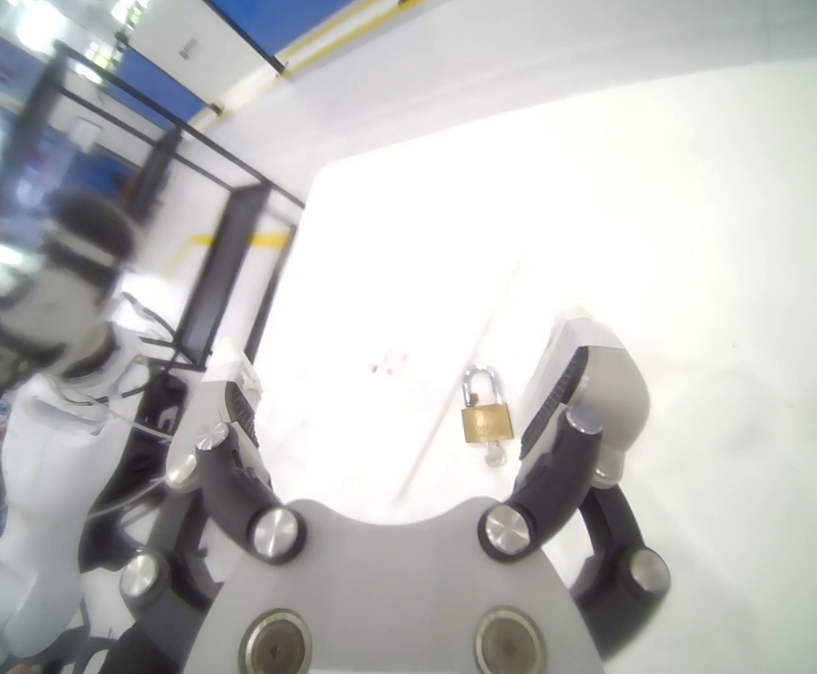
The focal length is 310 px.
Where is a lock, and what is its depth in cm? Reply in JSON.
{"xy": [483, 422], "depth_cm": 28.5}
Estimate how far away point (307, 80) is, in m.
2.299
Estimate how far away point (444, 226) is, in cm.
38.7
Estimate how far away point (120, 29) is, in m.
2.486
